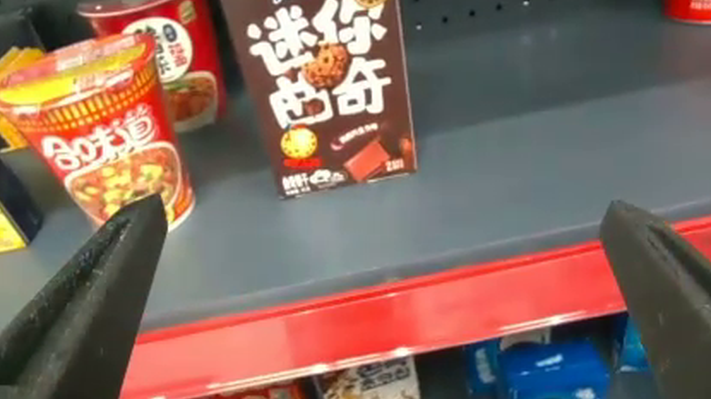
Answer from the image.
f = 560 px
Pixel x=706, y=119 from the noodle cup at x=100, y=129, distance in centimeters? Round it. approx 36 centimetres
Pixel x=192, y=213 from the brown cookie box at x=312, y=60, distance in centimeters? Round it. approx 13 centimetres
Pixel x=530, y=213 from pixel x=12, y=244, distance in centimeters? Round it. approx 32 centimetres
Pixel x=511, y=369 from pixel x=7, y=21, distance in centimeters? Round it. approx 52 centimetres
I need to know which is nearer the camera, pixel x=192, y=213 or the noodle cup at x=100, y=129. The noodle cup at x=100, y=129 is the nearer one.
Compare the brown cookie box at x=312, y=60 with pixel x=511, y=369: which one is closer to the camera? The brown cookie box at x=312, y=60, it seems.
